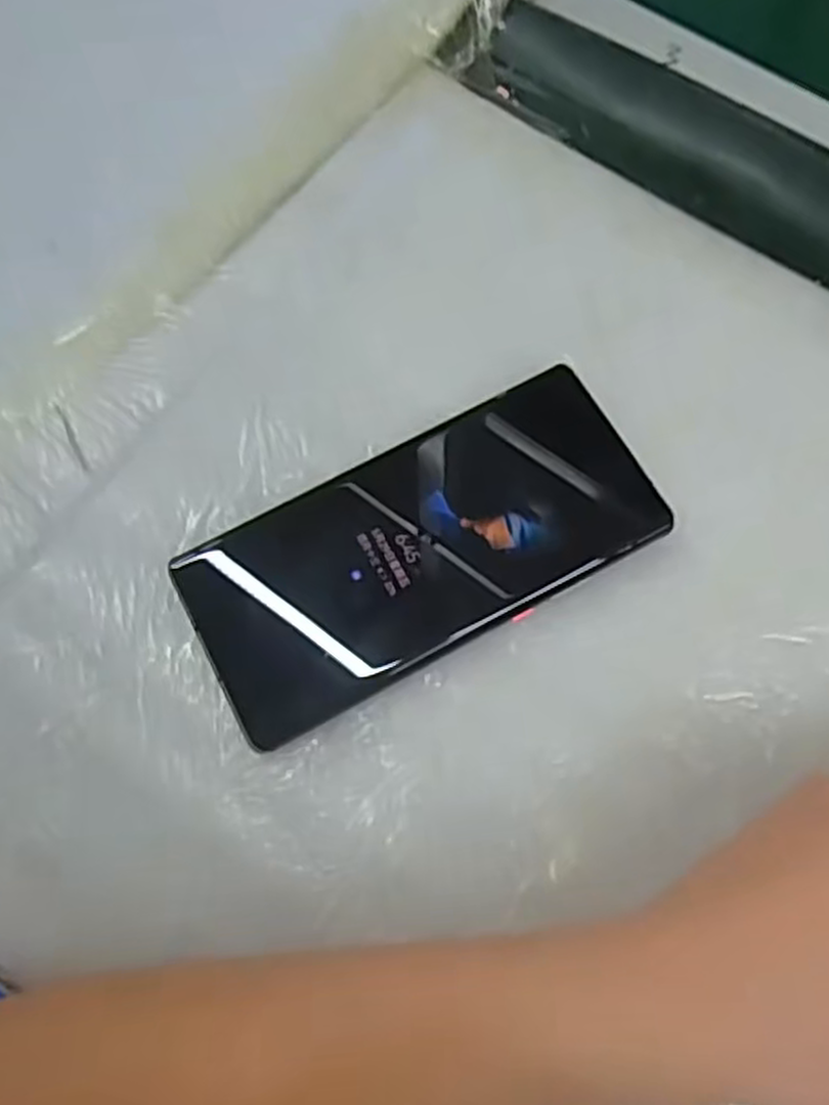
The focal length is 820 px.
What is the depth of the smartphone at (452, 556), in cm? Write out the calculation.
Opposite edges: (208, 661), (629, 448)
Physical size parallel to the image plane ~ 16.1 cm
Apparent size = sqrt((629 - 208)**2 + (661 - 448)**2) = 472 px
Depth = focal length * physical size / apparent size = 820 * 16.1 / 472 = 28.0 cm
